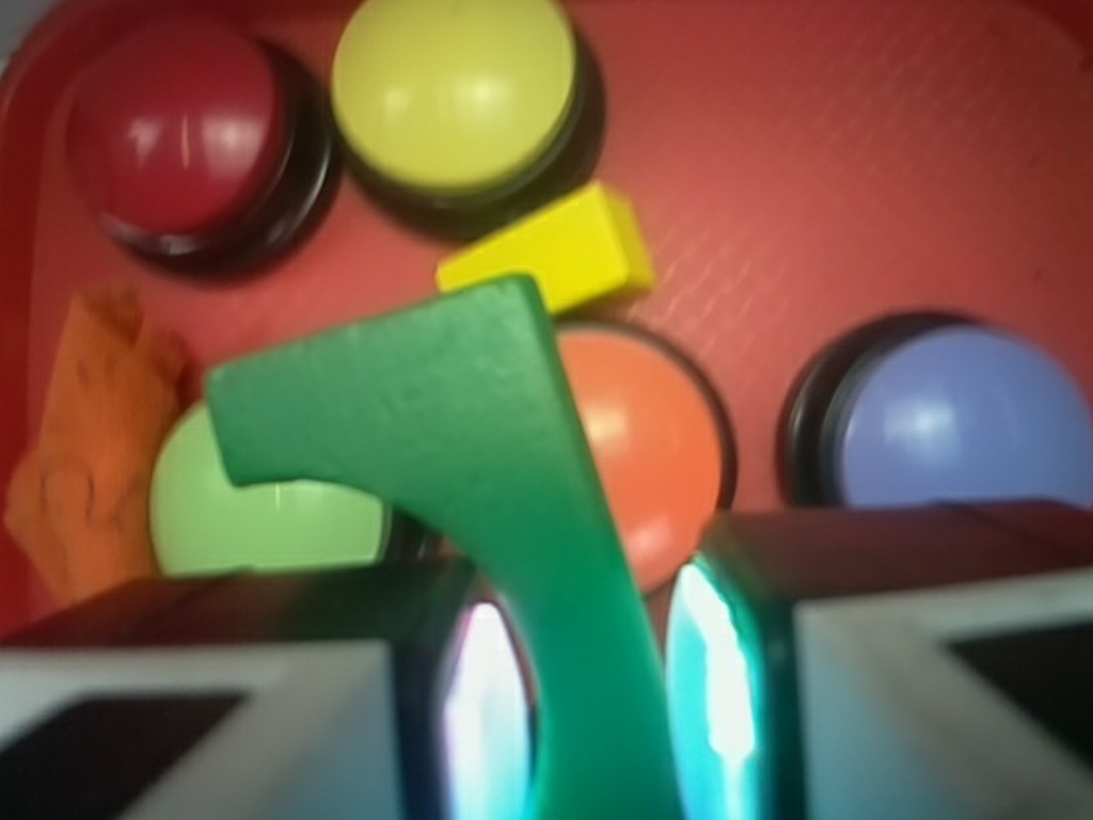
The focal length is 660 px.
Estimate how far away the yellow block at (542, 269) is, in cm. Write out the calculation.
Actual size ~ 2.9 cm
Opposite edges: (524, 218), (558, 311)
Size in the image = sqrt((558 - 524)**2 + (311 - 218)**2) = 99 px
Distance from the camera = focal length * actual size / size in the image = 660 * 2.9 / 99 = 19.3 cm
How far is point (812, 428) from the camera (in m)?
0.181
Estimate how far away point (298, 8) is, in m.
0.216
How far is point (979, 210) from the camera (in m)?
0.204
